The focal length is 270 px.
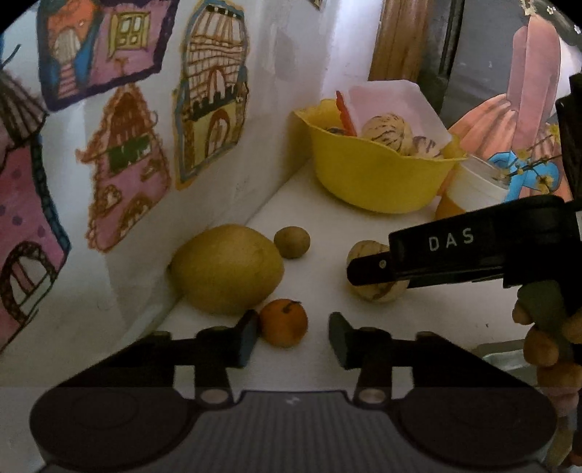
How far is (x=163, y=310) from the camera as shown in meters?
0.154

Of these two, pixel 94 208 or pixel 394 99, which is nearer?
pixel 94 208

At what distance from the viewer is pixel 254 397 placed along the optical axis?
57 mm

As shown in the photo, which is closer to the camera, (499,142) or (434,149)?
(434,149)

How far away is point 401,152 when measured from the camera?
0.732 feet

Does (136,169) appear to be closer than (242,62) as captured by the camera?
Yes

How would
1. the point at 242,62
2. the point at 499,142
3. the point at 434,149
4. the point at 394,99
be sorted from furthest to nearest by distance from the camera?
the point at 499,142 → the point at 394,99 → the point at 434,149 → the point at 242,62

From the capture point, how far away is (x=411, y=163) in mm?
223

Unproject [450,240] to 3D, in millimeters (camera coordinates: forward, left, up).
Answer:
(88, -59, 5)

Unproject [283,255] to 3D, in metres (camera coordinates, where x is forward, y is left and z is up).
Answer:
(0.220, 0.007, -0.002)

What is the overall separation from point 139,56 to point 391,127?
8.56 inches

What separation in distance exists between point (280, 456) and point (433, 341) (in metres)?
0.075

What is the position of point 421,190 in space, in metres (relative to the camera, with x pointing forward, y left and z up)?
(0.265, -0.140, 0.067)

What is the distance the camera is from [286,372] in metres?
0.146

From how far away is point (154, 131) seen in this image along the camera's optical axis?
0.089 metres

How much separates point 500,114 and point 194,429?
0.741 metres

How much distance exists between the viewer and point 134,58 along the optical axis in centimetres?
6.1

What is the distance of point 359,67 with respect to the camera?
0.341 meters

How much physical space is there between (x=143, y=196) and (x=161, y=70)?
52 mm

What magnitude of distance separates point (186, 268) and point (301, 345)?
84mm

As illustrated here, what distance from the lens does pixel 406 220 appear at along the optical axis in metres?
0.315

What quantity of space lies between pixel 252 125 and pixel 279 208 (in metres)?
0.111

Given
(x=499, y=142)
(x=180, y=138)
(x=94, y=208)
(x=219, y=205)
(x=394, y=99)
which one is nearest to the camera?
(x=94, y=208)
